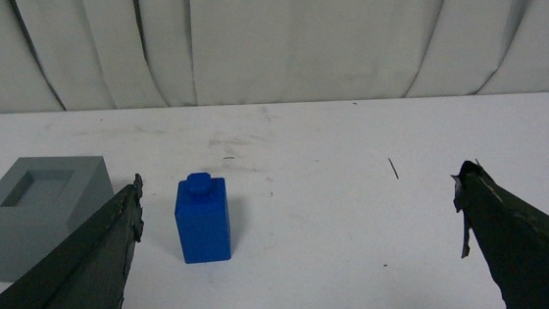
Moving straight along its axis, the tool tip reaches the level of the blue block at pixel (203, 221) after 0.171 metres.
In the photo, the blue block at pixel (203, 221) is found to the left of the gripper.
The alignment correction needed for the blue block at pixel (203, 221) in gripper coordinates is 0.053 metres to the left and 0.200 metres down.
